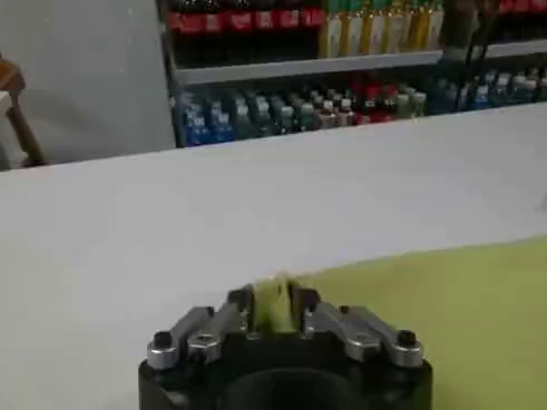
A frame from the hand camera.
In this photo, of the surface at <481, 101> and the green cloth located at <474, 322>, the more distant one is the surface at <481, 101>.
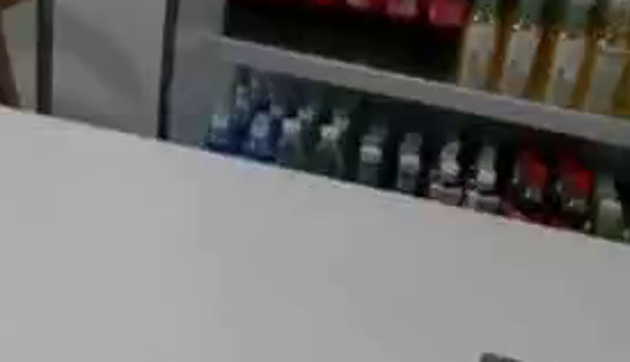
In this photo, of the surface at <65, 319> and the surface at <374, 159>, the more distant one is the surface at <374, 159>.
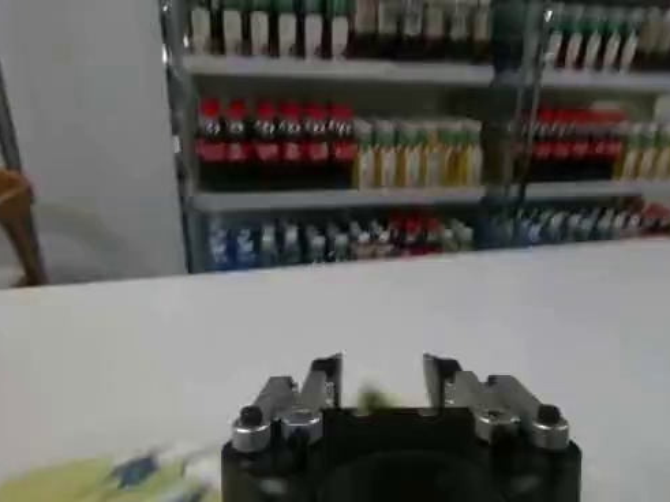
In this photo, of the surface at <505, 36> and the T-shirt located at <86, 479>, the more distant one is the surface at <505, 36>.
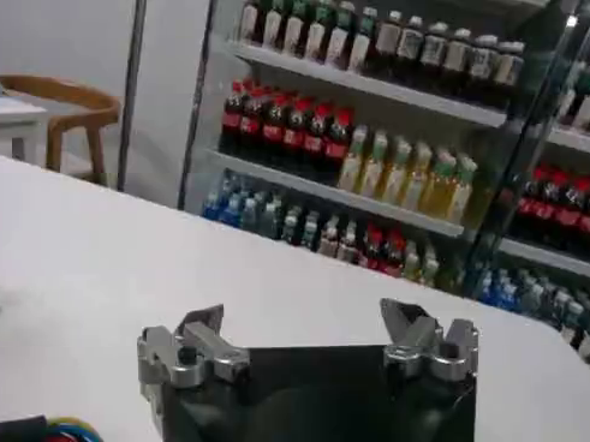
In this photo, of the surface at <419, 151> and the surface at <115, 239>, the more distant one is the surface at <419, 151>.
